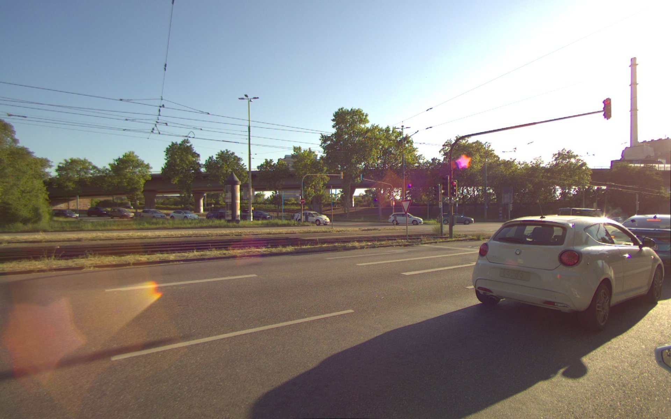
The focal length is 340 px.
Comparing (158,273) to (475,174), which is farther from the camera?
(475,174)

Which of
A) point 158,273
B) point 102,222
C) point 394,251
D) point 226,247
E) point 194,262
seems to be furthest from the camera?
point 102,222

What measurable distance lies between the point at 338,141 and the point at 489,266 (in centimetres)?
5029

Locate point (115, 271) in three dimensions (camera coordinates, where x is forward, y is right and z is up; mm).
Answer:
(8305, -5361, -1372)

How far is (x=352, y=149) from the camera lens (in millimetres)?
51215

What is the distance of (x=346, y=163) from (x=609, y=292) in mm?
49969

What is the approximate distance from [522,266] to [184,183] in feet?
254

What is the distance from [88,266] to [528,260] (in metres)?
9.97

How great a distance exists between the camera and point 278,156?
6187 cm

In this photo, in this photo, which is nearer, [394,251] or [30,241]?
[394,251]

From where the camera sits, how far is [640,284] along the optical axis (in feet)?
18.8

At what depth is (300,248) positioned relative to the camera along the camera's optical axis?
12814mm

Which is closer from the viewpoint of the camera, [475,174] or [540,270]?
[540,270]

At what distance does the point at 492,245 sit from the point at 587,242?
3.88 feet

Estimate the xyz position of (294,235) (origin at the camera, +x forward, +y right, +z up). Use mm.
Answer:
(20554, -2637, -1325)

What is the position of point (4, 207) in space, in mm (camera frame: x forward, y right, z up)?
(33702, -32705, 450)

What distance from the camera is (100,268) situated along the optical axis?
8.67 meters

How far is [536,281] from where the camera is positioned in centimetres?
456

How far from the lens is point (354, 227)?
28061mm

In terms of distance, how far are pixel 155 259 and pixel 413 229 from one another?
19.5 meters

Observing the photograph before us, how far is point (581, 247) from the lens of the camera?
14.8 feet

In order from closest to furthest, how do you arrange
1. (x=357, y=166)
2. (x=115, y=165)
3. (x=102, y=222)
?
(x=102, y=222), (x=357, y=166), (x=115, y=165)

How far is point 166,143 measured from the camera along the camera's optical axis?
69634 mm
